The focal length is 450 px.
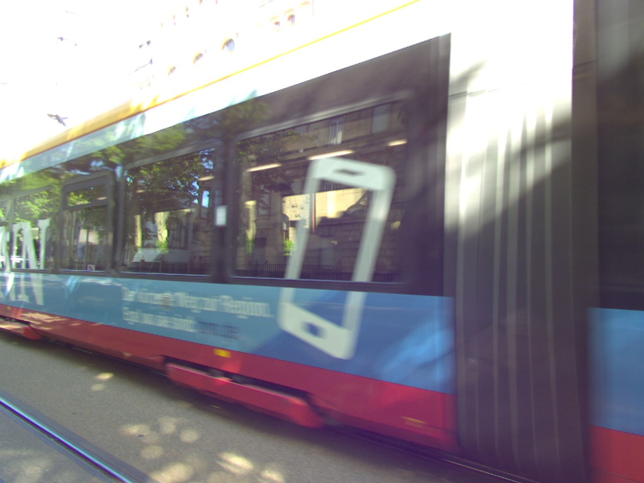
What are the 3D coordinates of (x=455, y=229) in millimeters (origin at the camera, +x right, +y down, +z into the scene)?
(764, -67, 2551)

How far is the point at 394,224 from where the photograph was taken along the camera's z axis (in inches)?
135

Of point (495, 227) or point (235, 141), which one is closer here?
point (495, 227)

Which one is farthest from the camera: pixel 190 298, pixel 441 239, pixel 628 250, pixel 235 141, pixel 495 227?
pixel 190 298

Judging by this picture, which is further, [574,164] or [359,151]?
[359,151]

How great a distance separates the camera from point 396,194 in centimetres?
287

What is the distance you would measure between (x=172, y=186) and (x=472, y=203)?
3326 mm

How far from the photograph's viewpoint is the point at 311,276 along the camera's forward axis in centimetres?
331

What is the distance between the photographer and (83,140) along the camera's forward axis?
6151 millimetres

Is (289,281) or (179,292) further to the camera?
(179,292)

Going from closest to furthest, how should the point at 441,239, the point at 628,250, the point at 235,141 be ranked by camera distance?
the point at 628,250, the point at 441,239, the point at 235,141

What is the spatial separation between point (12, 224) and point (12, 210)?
1322 millimetres

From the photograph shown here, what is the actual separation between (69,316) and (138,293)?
6.30 feet

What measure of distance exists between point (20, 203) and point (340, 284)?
23.7ft

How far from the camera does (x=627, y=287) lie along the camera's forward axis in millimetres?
2184

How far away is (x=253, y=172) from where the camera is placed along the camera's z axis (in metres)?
6.98

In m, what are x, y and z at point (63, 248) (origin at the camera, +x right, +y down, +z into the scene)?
(-3.56, 0.09, 6.37)

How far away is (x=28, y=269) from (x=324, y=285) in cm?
605

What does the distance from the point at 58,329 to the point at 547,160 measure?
6.58 metres

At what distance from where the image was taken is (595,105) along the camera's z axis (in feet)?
7.49

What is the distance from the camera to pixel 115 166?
5401 millimetres

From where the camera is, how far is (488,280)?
7.93ft

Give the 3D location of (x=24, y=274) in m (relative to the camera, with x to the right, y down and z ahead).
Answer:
(-4.73, 0.51, 7.37)
